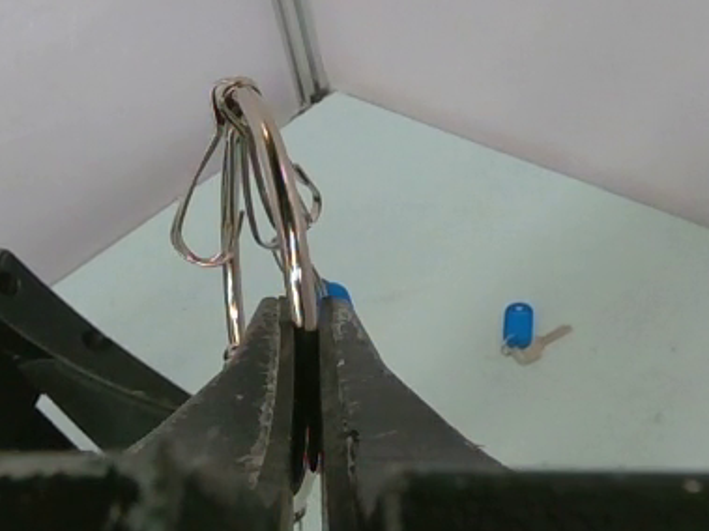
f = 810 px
**How far is the spot at (113, 307) from where the picture was taken?
A: 748 millimeters
B: 455 millimeters
C: 277 millimeters
D: 1230 millimeters**
A

**How far is the spot at (537, 195) from where the picture was taken?
A: 1281 millimeters
B: 762 millimeters**
B

**How far is the spot at (401, 129) from where the picture was taken?
A: 880 millimeters
B: 1869 millimeters
C: 8428 millimeters
D: 3969 millimeters**
A

**How far is the spot at (115, 178) from where the picture was taken?
A: 1425 millimeters
B: 869 millimeters**
B

**How far is the spot at (698, 143) from where the picture was taken?
A: 389 millimeters
B: 658 millimeters**
B

**How far is the spot at (472, 180) from where the picture was taken?
A: 559 millimeters
B: 797 millimeters**
B

